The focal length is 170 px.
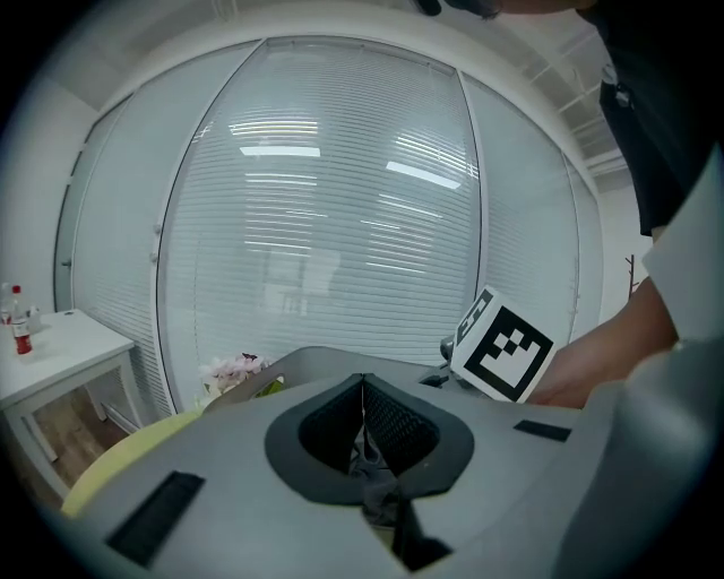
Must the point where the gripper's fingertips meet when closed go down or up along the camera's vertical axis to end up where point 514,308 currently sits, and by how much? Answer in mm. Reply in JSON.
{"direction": "up", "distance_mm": 41}

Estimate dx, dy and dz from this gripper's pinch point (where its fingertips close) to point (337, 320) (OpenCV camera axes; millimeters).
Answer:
(-78, 32, 380)

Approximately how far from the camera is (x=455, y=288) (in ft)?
1.776

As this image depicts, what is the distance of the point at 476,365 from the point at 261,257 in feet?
1.699

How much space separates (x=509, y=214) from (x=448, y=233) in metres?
0.348

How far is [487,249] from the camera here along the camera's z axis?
1.699 ft

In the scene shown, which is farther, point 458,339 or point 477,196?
point 477,196

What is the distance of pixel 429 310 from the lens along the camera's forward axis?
0.533 meters

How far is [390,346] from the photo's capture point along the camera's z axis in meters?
0.524

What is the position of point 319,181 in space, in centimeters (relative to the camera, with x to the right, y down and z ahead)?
(-12.4, -32.3, 44.4)

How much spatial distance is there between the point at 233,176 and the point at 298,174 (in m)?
0.212

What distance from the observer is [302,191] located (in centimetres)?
44.0

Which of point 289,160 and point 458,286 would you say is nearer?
point 289,160

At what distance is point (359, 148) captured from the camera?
1.479 feet

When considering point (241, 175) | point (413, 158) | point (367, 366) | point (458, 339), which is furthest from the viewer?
point (413, 158)

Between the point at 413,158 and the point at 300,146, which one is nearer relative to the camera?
the point at 300,146

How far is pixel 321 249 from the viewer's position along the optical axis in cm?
46.5

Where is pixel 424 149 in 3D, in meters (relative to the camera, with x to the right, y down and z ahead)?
(0.222, -0.502, 0.483)

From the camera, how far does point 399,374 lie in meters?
0.294

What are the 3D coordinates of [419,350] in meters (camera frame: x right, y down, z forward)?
(0.192, 0.197, 0.542)

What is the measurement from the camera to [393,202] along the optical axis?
0.484m

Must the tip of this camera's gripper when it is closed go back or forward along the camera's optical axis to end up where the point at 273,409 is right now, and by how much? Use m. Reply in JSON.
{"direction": "back", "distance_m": 0.050}

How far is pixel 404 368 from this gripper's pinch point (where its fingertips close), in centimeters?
21.9

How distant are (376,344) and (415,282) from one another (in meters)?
0.229

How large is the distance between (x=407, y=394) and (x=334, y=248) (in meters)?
0.442

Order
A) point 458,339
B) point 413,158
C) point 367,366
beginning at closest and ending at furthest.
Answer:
1. point 458,339
2. point 367,366
3. point 413,158

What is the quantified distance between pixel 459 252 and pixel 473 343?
1.722 feet
